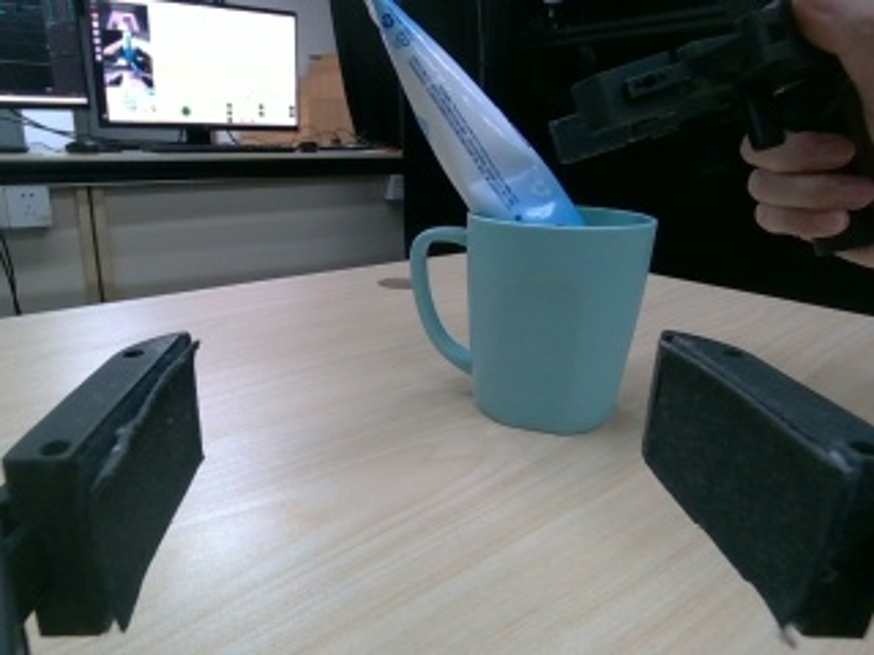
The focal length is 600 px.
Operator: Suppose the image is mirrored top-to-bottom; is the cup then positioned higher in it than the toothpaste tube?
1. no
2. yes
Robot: 2
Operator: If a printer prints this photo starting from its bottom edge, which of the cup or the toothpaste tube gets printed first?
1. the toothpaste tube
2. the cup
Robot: 2
